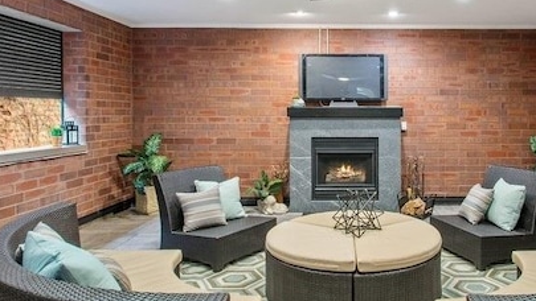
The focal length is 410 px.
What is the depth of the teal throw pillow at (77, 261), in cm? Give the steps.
Edge pixels: (21, 255), (119, 283)
True span ≈ 37.3 cm
Apparent span = sqrt((119 - 21)^2 + (283 - 255)^2) = 102 px
Depth = focal length * true span / apparent span = 410 * 37.3 / 102 = 149.9 cm
